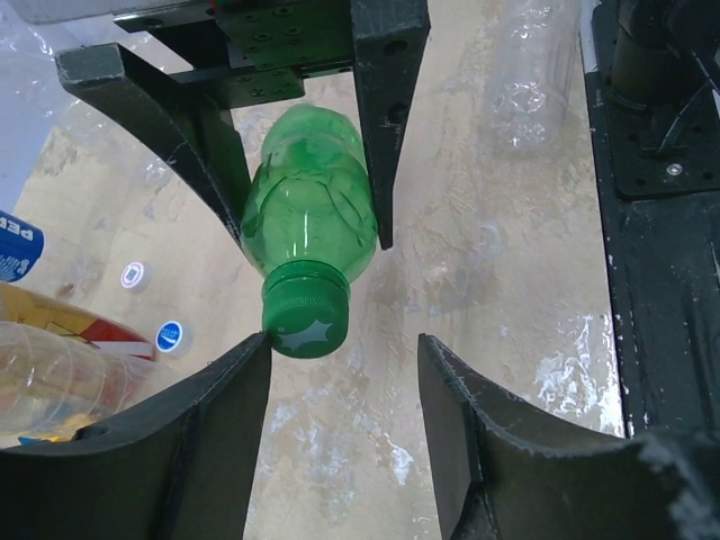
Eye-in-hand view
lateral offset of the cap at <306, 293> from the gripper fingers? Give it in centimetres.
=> Left by 1.1 cm
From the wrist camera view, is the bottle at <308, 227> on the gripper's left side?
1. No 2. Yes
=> 2
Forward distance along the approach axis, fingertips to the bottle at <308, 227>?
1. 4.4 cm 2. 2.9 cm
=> 1
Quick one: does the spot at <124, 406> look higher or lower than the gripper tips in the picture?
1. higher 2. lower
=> 2
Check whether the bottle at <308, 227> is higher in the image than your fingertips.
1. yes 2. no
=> 1
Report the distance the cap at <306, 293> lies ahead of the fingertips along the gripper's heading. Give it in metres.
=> 0.010 m
